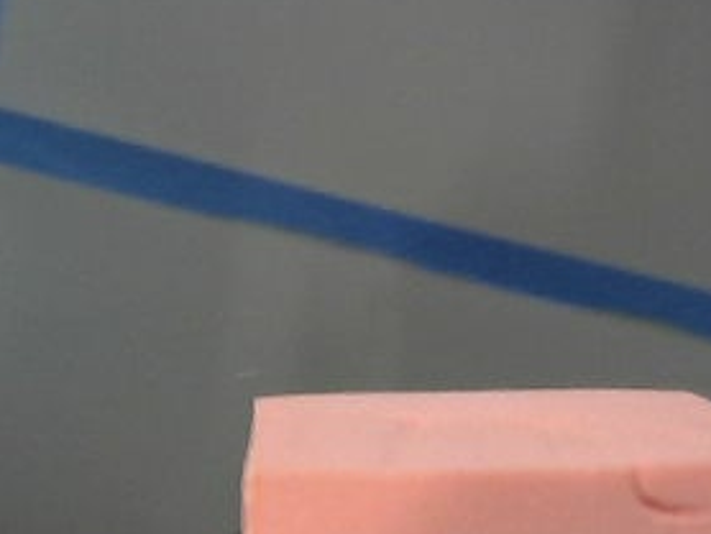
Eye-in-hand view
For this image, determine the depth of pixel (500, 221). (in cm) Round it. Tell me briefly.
The camera is separated from pixel (500, 221) by 24cm.
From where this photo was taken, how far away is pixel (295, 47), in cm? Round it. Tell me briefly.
Pixel (295, 47) lies at roughly 23cm from the camera.
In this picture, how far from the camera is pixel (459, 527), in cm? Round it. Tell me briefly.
The distance between the lens and pixel (459, 527) is 12cm.
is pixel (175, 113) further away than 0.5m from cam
No.
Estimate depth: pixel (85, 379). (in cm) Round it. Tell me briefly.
The distance from the camera to pixel (85, 379) is 23cm.
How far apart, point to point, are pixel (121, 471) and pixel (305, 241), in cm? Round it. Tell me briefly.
Going straight from pixel (121, 471) to pixel (305, 241) covers 6cm.
